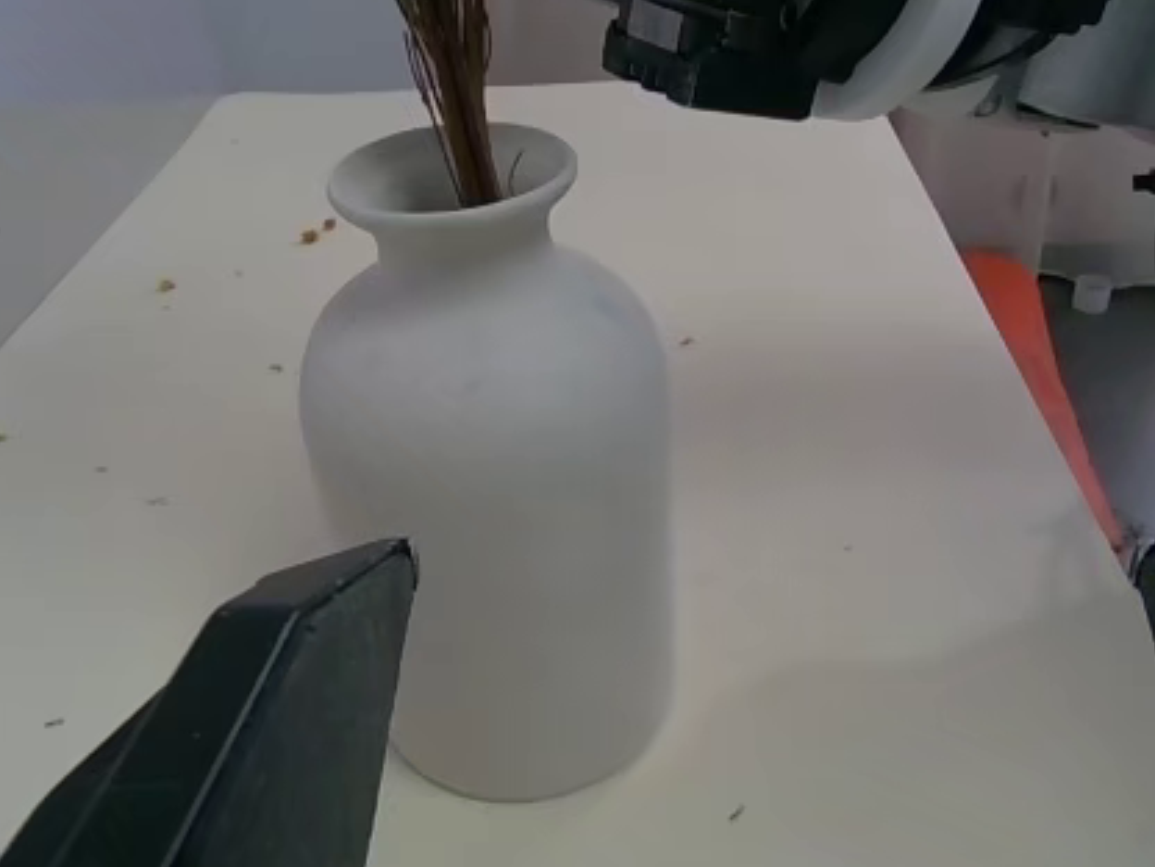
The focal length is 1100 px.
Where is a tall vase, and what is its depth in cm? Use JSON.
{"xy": [484, 373], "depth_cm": 19.2}
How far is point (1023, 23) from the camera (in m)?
0.226
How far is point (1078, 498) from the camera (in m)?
0.334
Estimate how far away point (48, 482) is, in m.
0.359
